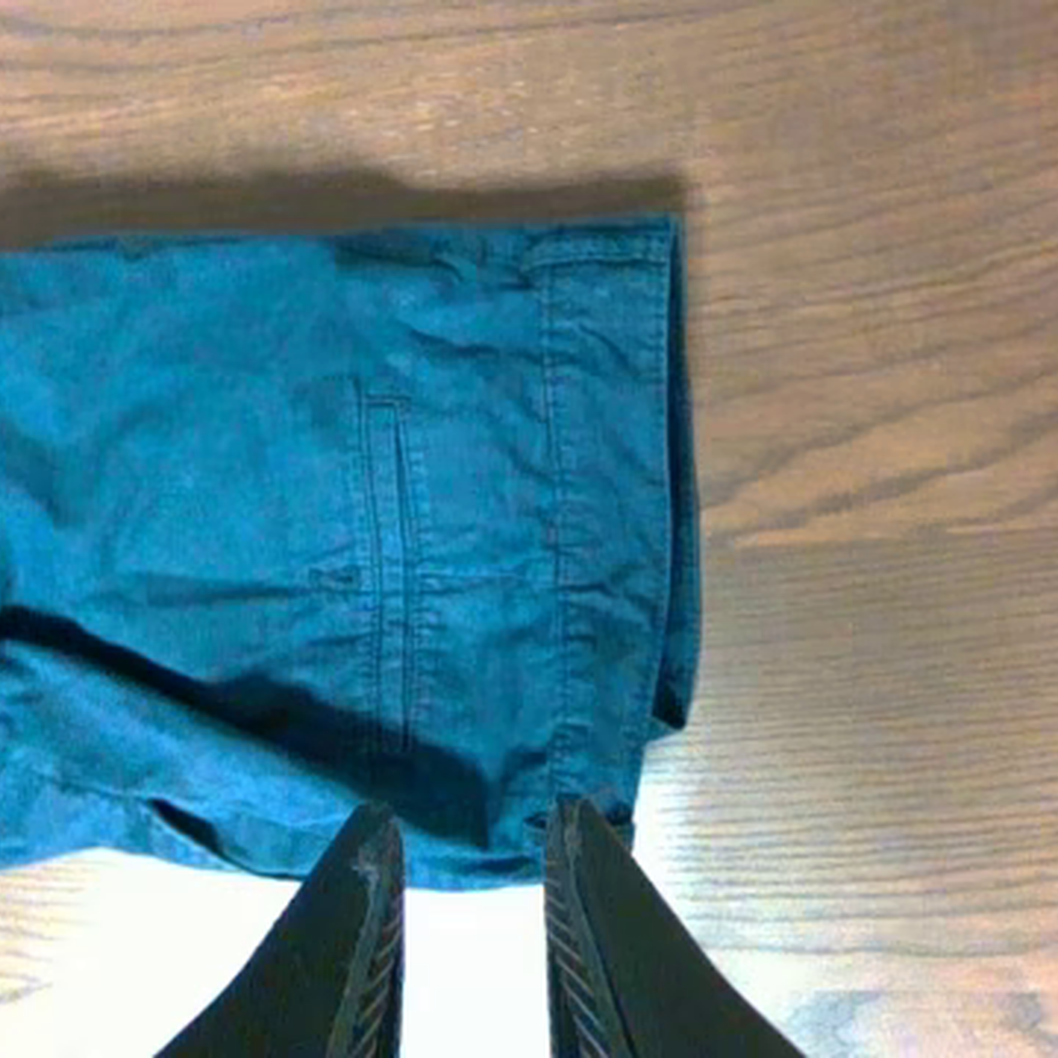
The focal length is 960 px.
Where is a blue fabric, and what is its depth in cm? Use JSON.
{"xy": [145, 542], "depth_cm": 36.2}
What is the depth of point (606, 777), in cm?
36.5
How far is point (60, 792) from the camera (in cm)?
37.2
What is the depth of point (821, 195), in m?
0.335
